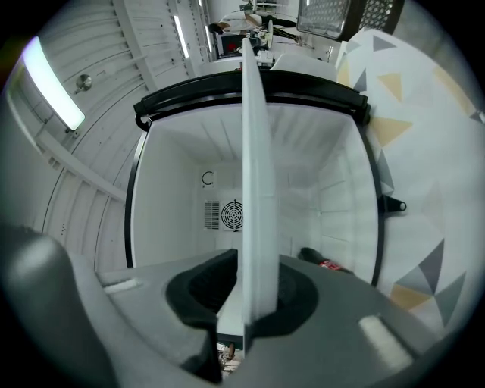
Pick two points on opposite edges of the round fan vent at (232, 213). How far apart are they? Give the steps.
Real size ≈ 8.5 cm
Edge pixels: (232, 201), (232, 229)
Apparent size = 229 − 201 = 28 px
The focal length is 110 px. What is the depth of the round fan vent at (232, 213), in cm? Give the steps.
Depth = focal length × real size / apparent size = 110 × 8.5 / 28 = 33.4 cm
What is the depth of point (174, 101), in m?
0.16
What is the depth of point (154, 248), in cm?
18.6
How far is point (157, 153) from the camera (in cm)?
20.2
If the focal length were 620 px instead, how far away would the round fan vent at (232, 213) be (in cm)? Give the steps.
Depth = focal length × real size / apparent size = 620 × 8.5 / 28 = 188.2 cm
